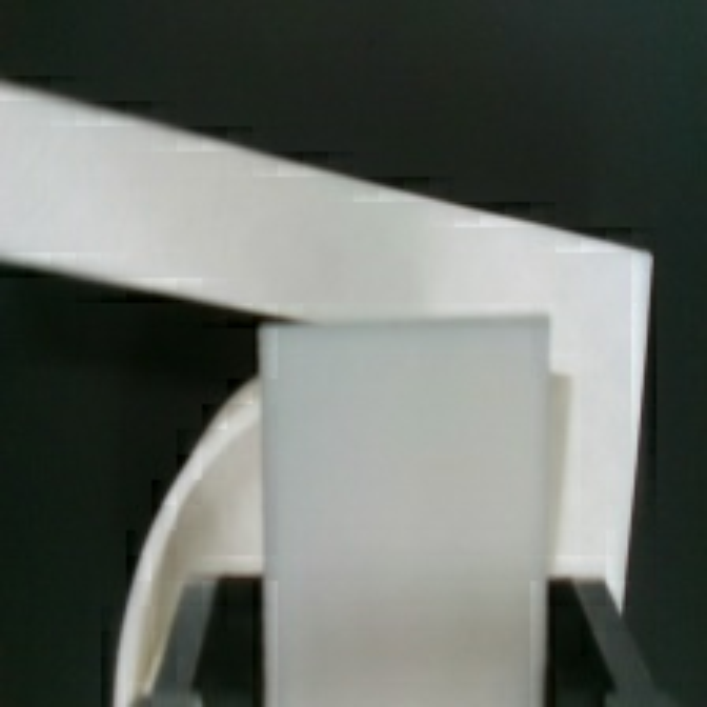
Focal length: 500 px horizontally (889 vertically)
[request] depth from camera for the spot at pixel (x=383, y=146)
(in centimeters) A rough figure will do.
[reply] 15
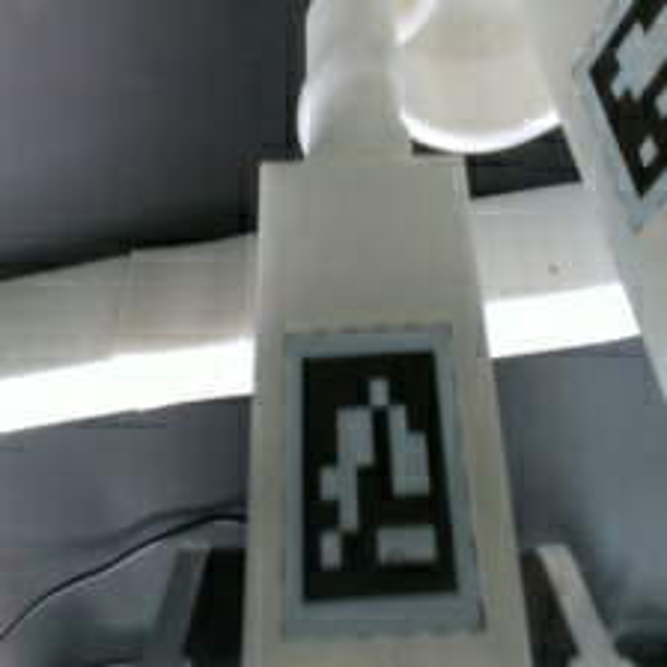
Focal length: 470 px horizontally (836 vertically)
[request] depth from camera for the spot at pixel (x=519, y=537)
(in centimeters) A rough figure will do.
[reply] 35
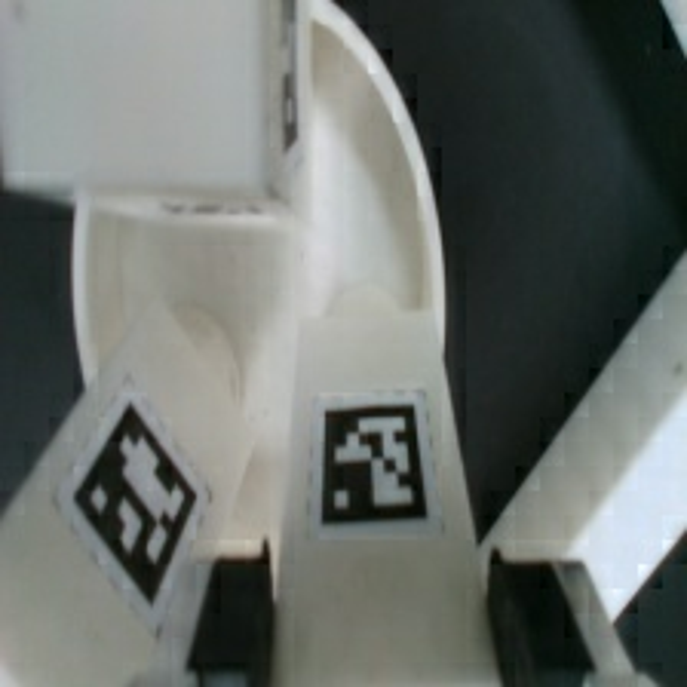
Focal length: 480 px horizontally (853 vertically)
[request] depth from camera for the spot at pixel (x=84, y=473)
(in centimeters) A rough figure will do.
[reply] 11
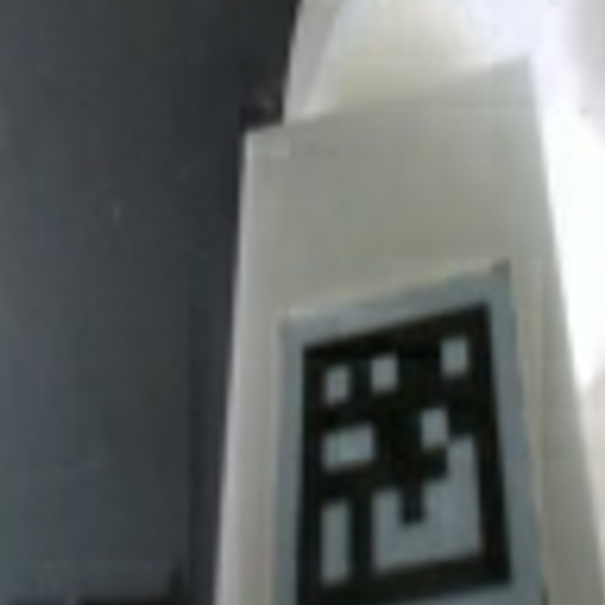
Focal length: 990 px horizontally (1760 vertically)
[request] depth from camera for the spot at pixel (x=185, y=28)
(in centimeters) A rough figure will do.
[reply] 16
